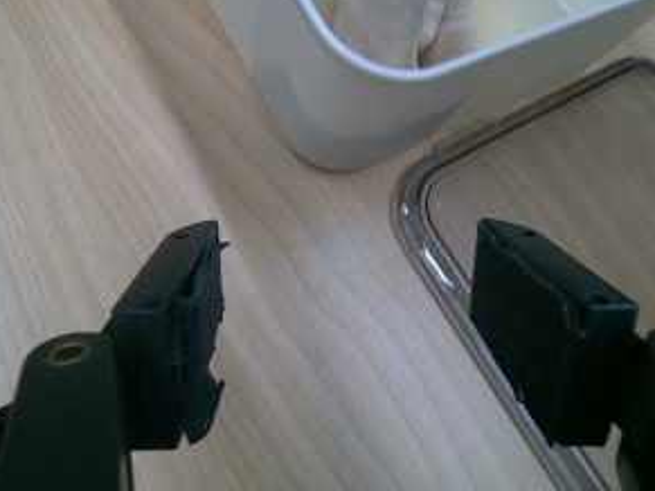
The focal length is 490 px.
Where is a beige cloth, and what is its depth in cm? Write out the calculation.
Location: (404, 21)
Endpoints: (336, 9), (471, 9)
Size in the image = 471 - 336 = 135 px
Actual size: about 5.3 cm
Depth = focal length * actual size / size in the image = 490 * 5.3 / 135 = 19.2 cm
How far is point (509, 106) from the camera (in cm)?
24.4
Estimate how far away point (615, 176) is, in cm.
24.6
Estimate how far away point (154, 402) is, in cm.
7.2
